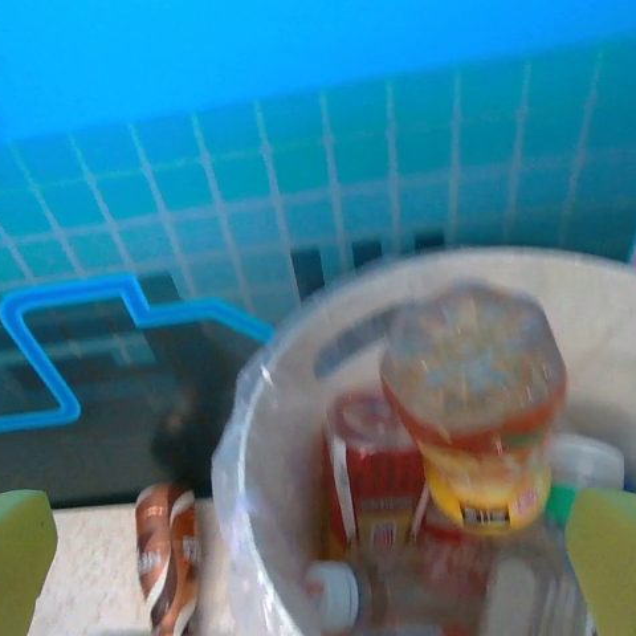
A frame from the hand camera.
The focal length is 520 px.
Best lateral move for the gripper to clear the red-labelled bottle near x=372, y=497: left.
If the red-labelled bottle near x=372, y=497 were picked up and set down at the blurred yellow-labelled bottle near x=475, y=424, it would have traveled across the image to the right.
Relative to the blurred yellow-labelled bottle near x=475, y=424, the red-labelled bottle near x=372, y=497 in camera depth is farther.
